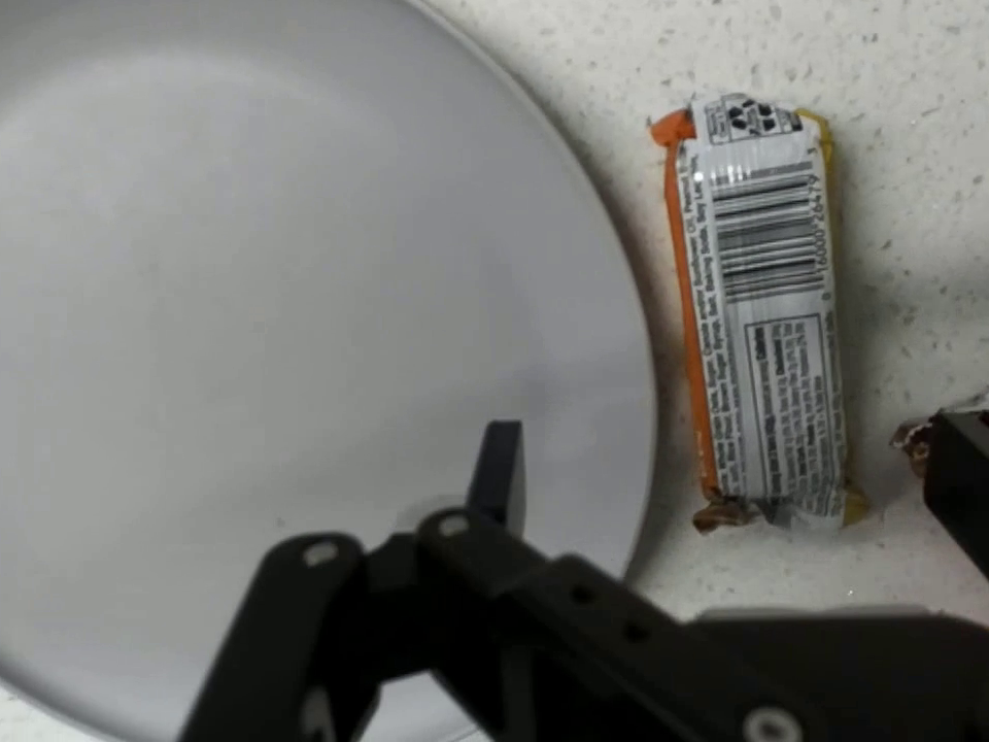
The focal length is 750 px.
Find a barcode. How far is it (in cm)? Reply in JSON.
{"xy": [768, 225], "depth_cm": 18.6}
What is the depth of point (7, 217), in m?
0.222
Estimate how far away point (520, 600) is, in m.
0.091
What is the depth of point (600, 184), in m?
0.211
